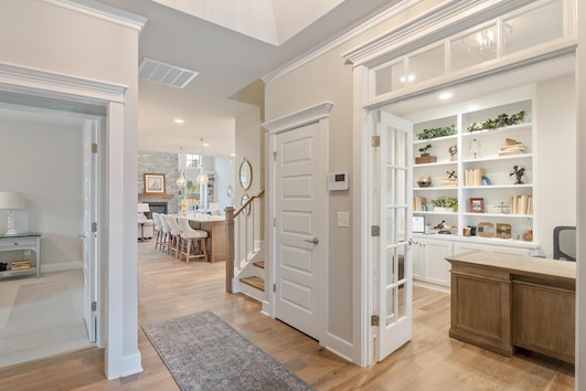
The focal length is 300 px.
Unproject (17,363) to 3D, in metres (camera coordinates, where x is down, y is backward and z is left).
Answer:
(1.37, -2.31, 2.25)

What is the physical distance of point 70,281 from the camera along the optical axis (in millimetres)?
4724

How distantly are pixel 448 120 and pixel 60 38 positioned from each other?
4.96m

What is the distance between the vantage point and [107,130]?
2.19 m

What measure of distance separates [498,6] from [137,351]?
10.9 ft

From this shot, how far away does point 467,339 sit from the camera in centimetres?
279

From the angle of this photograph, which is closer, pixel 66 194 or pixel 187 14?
pixel 187 14

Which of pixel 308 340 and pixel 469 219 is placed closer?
pixel 308 340

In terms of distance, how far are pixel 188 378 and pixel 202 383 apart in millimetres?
145

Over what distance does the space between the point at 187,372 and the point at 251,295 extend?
73.1 inches

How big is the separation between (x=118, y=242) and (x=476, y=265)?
303cm

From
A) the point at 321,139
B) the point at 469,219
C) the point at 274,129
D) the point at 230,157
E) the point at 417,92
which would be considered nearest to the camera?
the point at 417,92

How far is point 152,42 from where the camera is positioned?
2.71 meters

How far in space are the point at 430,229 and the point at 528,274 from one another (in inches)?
101

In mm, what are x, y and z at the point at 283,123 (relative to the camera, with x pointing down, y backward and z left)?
(-755, -3153, 111)

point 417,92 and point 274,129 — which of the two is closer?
point 417,92

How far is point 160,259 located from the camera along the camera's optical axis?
661 centimetres

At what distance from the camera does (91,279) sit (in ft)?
9.17

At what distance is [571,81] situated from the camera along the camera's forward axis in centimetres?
356

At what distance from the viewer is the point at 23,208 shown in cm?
496

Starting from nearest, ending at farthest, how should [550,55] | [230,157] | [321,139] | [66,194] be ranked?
[550,55] < [321,139] < [66,194] < [230,157]

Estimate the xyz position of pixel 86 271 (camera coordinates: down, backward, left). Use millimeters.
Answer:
(813, -3087, 2211)

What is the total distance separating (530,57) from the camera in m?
1.59
